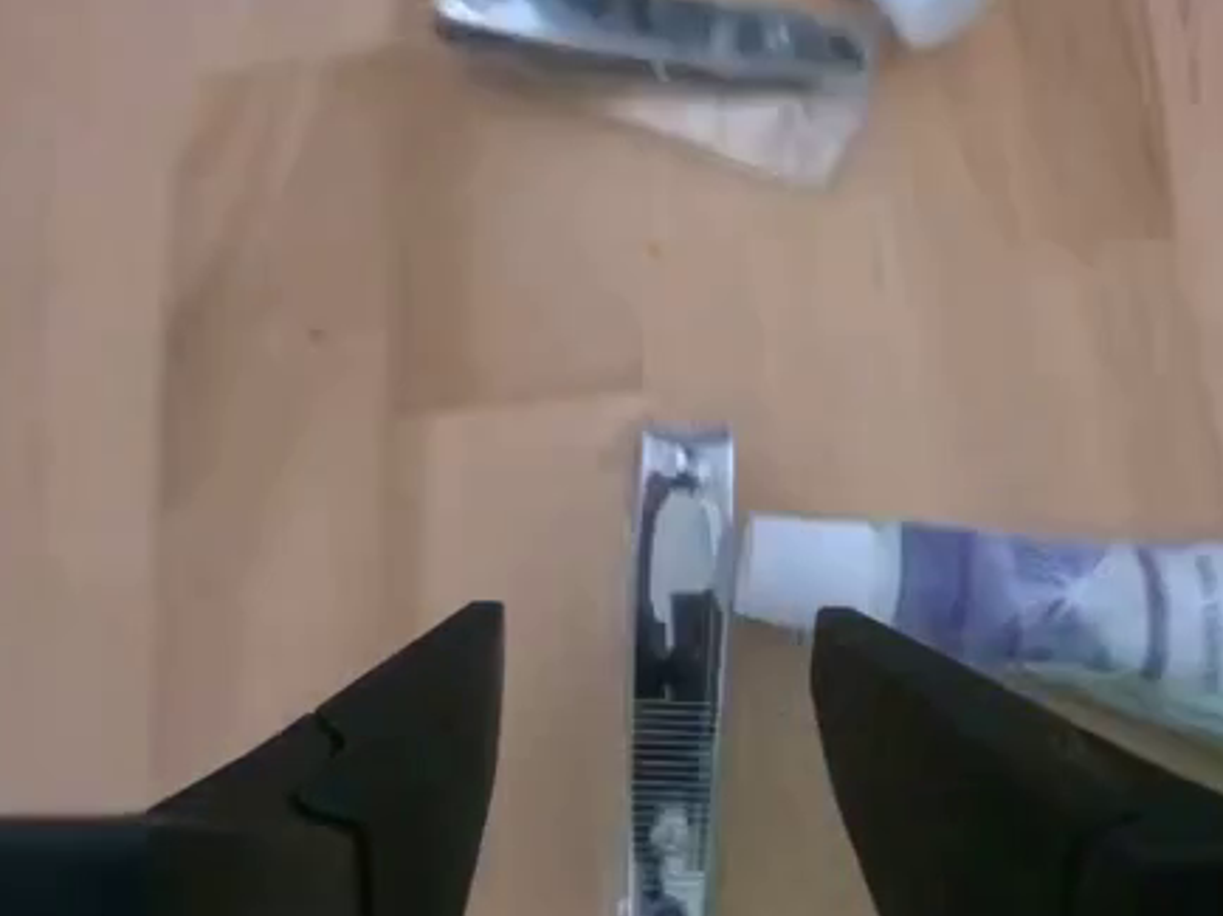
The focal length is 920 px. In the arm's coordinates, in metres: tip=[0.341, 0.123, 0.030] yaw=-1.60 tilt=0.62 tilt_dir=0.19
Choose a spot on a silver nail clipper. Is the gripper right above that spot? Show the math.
Silver nail clipper: at (677, 686)
Where the gripper would land: (690, 651)
Error right in the image ≈ -0.002 m
Error up in the image ≈ -0.005 m
Image right, in the arm's axes = (cos(yaw), sin(yaw)) = (cos(-1.60), sin(-1.60)) = (-0.029, -1.000)
Image up, in the arm's axes = (-sin(yaw), cos(yaw)) = (1.000, -0.029)
Move = error right × image right + error up × image up = -0.002 × (-0.029, -1.000) + (-0.005) × (1.000, -0.029) = (-0.005, 0.002) m
Goal = tip + move = (0.341, 0.123) + (-0.005, 0.002) = (0.336, 0.125) m
Length of the move = √((-0.005)² + 0.002²) = 0.005 m
Lined up (within 0.02 m)? 0.005 < 0.02, so yes
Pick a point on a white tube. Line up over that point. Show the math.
White tube: at (1106, 624)
Where the gripper would land: (690, 651)
Error right in the image ≈ 0.056 m
Error up in the image ≈ 0.003 m
Image right, in the arm's axes = (cos(yaw), sin(yaw)) = (cos(-1.60), sin(-1.60)) = (-0.029, -1.000)
Image up, in the arm's axes = (-sin(yaw), cos(yaw)) = (1.000, -0.029)
Move = error right × image right + error up × image up = 0.056 × (-0.029, -1.000) + 0.003 × (1.000, -0.029) = (0.001, -0.056) m
Goal = tip + move = (0.341, 0.123) + (0.001, -0.056) = (0.342, 0.067) m
Length of the move = √(0.001² + (-0.056)²) = 0.056 m
Lined up before moving (within 0.02 m)? 0.056 ≥ 0.02, so no
